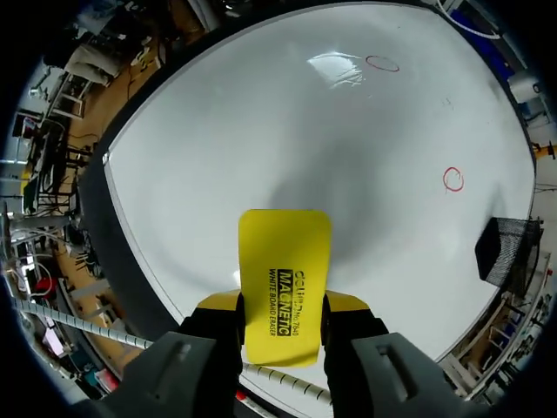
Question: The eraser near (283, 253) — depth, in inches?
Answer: 3.5 in

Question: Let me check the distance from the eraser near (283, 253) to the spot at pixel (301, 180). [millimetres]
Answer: 81 mm

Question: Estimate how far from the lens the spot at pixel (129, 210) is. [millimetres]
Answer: 170 mm

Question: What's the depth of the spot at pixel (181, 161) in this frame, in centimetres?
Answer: 16.1 cm

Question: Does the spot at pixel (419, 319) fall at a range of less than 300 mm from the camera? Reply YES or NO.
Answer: YES

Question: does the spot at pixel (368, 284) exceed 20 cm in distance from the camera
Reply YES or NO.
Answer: NO

